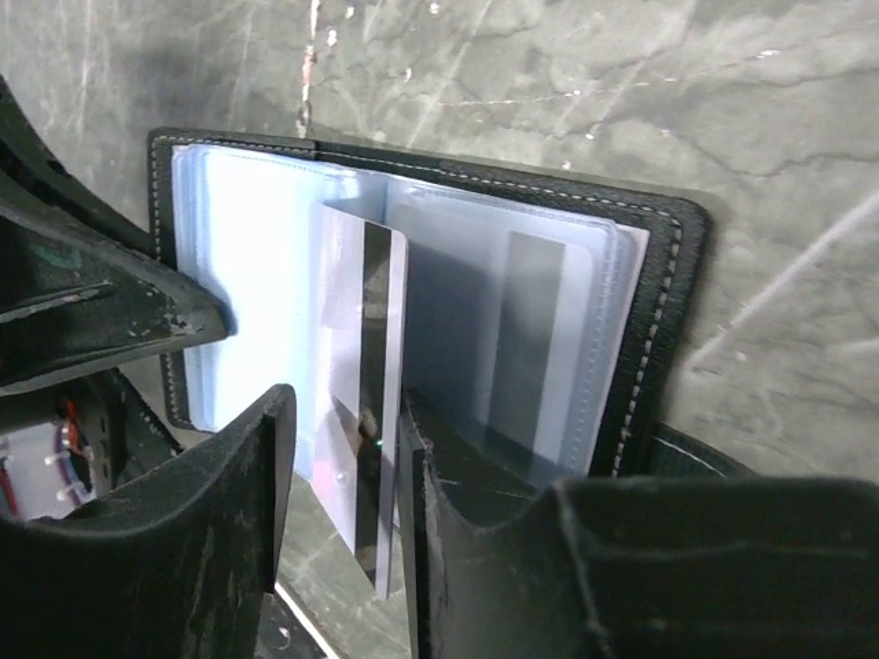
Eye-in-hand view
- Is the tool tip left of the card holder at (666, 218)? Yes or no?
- Yes.
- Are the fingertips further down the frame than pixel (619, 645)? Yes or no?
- No.
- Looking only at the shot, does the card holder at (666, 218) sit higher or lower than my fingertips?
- Higher.
